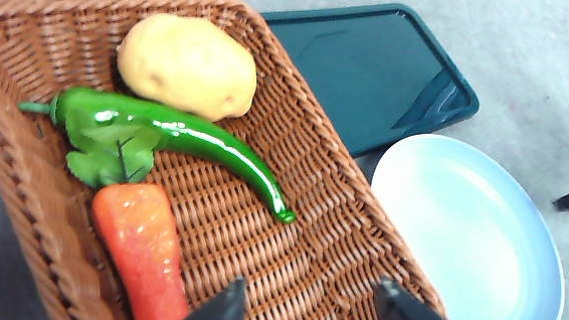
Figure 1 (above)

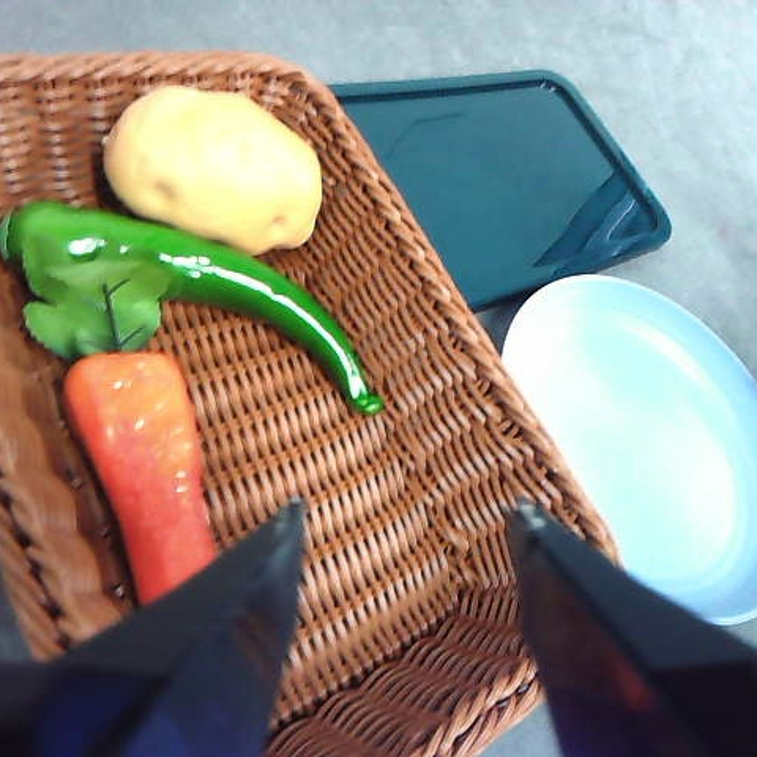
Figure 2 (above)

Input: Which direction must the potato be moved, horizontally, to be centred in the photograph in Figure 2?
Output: Right
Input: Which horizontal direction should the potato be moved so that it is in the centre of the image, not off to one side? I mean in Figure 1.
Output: Right
